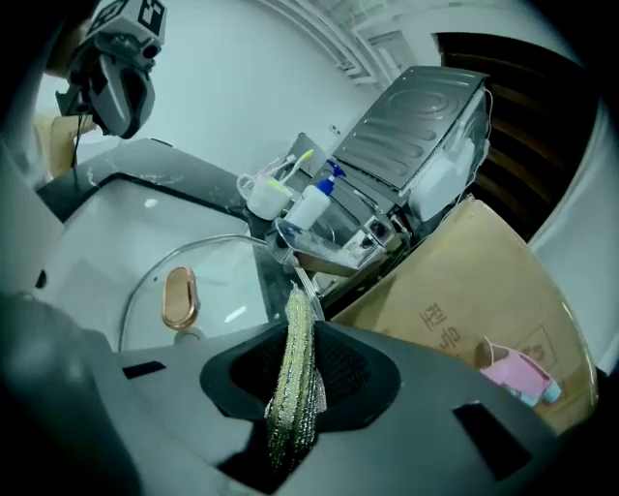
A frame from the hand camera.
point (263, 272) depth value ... 246 millimeters.
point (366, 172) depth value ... 563 millimeters.
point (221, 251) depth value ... 251 millimeters.
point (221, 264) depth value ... 228 millimeters.
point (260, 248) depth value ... 265 millimeters.
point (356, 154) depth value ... 610 millimeters.
